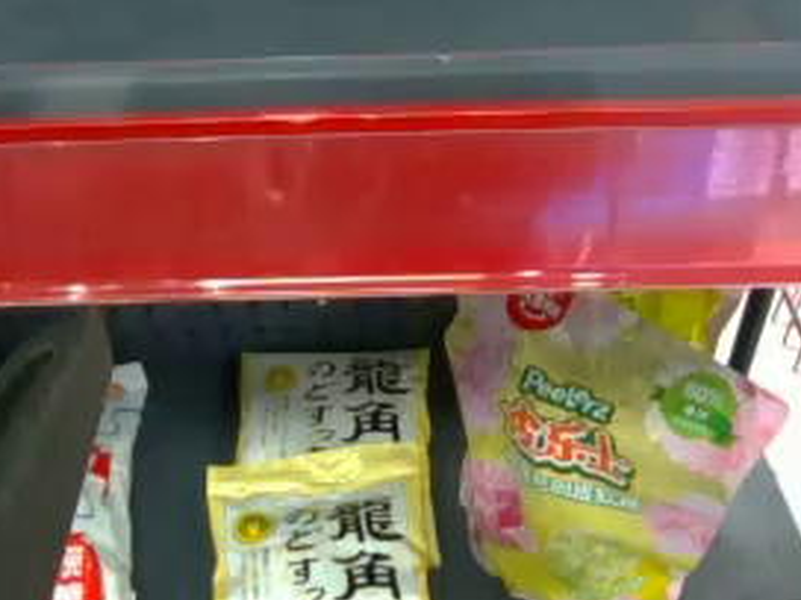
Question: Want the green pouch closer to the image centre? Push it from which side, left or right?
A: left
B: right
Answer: B: right

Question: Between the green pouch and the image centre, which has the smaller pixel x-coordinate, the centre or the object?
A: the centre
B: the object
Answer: A: the centre

